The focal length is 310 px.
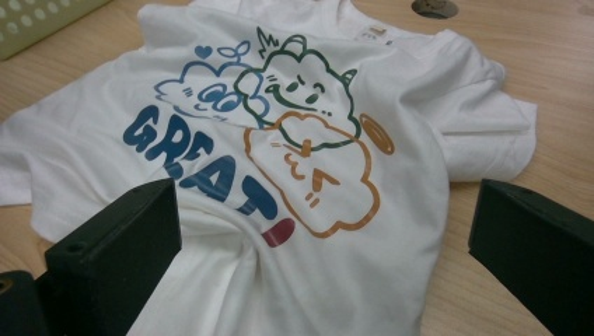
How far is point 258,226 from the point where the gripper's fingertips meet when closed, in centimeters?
7.6

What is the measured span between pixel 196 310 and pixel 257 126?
134 mm

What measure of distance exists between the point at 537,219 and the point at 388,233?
11.2 centimetres

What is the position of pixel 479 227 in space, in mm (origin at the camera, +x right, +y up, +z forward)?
(52, -17, 85)

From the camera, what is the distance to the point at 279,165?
0.210m

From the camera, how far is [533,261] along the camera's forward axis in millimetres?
71

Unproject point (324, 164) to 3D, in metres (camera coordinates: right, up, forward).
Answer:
(0.019, 0.002, 0.210)

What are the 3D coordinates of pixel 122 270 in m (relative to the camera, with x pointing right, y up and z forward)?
(-0.037, -0.022, 0.064)

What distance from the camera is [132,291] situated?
0.223ft

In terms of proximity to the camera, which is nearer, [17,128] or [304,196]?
[304,196]

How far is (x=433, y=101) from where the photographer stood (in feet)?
0.693

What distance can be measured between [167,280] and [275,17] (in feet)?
0.917

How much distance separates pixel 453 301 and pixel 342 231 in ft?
0.219

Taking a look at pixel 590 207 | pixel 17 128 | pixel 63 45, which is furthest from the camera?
pixel 63 45

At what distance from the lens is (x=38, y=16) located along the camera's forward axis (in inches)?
12.31

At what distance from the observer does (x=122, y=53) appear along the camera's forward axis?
30.3cm

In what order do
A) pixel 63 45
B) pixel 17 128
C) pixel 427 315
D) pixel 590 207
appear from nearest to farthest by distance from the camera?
pixel 427 315 → pixel 590 207 → pixel 17 128 → pixel 63 45

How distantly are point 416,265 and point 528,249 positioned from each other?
0.097 m

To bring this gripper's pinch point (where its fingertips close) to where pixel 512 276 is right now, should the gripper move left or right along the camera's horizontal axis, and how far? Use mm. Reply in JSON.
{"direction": "right", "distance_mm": 46}

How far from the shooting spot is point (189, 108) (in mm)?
250

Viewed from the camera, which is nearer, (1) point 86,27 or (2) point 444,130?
(2) point 444,130

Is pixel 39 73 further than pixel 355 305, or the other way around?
pixel 39 73

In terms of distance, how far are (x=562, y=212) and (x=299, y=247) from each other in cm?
12.8

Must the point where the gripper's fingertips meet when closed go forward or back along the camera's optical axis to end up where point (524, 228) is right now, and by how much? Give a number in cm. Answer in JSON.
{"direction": "back", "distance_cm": 4.0}

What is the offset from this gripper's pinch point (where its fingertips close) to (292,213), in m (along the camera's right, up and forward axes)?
(-0.011, -0.021, 0.073)

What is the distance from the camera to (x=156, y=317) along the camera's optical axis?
6.03 inches

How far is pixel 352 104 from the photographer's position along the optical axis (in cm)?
23.3
